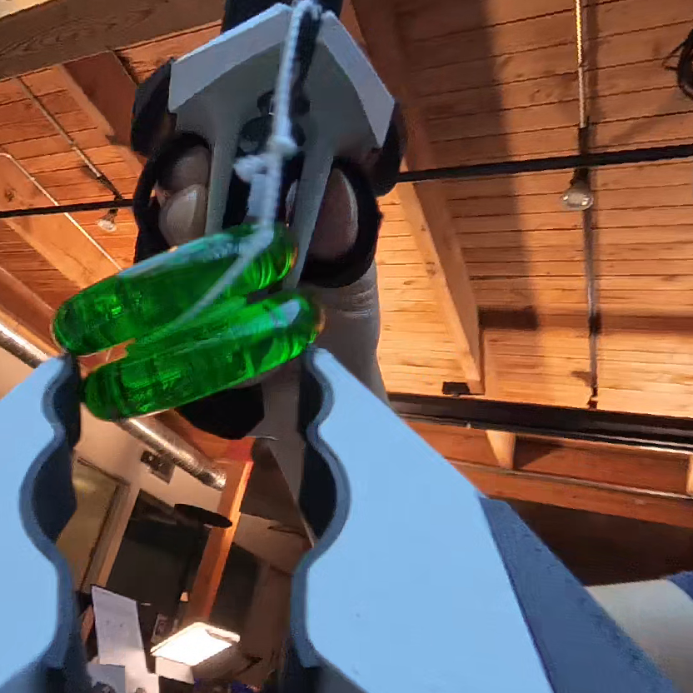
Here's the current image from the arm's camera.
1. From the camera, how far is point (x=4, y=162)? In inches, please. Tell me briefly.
Roughly 150.4 inches from the viewpoint.
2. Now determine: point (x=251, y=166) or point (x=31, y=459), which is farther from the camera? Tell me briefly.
Point (x=251, y=166) is further away.
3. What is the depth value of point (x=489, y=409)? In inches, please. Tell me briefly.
It's 181.4 inches away.
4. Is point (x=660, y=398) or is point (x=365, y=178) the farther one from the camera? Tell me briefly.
Point (x=660, y=398), it's more distant.
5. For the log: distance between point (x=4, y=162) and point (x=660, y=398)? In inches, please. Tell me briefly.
About 171.2 inches apart.
